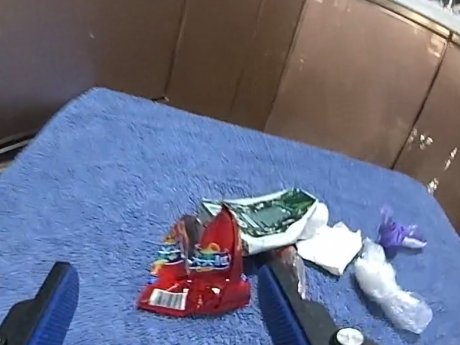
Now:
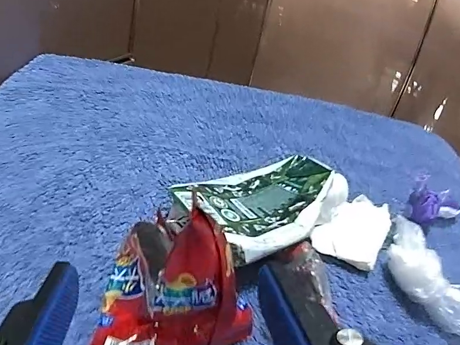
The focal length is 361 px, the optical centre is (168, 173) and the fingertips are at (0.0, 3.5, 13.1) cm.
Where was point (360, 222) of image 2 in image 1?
[336, 241]
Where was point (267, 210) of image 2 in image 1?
[267, 223]
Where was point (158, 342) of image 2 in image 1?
[188, 295]
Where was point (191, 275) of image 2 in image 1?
[217, 244]
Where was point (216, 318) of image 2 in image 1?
[228, 280]
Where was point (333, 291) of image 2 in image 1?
[310, 285]
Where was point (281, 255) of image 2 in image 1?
[273, 253]
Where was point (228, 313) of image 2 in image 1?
[235, 279]
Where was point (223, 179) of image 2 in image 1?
[237, 200]
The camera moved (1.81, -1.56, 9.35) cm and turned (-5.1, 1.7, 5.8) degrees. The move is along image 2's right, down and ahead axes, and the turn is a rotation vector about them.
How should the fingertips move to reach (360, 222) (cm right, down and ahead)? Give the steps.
In image 1: (336, 241)
Lens distortion: noticeable, but triangulation still works here
Without the rotation = (336, 241) rotated by (5.1, -1.7, -5.8) degrees = (326, 191)
Disparity in x = 326 − 360 = -34 px
Pixels from centre = 326 − 168 = 158 px
Depth = (focal length × move right − pixels from centre × move ahead) / disparity = (361 × 1.81 − 158 × 9.35) / (-34) = (653.41 − 1477.3) / (-34) = -823.89 / (-34) = 24.2 cm
Right of the camera ≈ 14.4 cm
Down from the camera ≈ 3.7 cm
From the fingertips = (right, down, depth) − fingertips = (14.4, 3.7, 24.2) − (0.0, 3.5, 13.1) = (14.4, 0.2, 11.1) cm
Is that point where the fingertips would close? no
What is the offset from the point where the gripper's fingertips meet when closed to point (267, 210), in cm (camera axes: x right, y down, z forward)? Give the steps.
In image 1: (267, 223)
Lens distortion: small
Without the rotation = (267, 223) rotated by (5.1, -1.7, -5.8) degrees = (258, 181)
Disparity in y = 181 − 210 = -29 px
Pixels from centre = 181 − 173 = 8 px
Depth = (focal length × move down − pixels from centre × move ahead) / disparity = (361 × (-1.56) − 8 × 9.35) / (-29) = (-563.16 − 74.8) / (-29) = -637.96 / (-29) = 22.0 cm
Right of the camera ≈ 6.3 cm
Down from the camera ≈ 2.3 cm
From the fingertips = (right, down, depth) − fingertips = (6.3, 2.3, 22.0) − (0.0, 3.5, 13.1) = (6.3, -1.2, 8.9) cm
Is that point where the fingertips would close? no
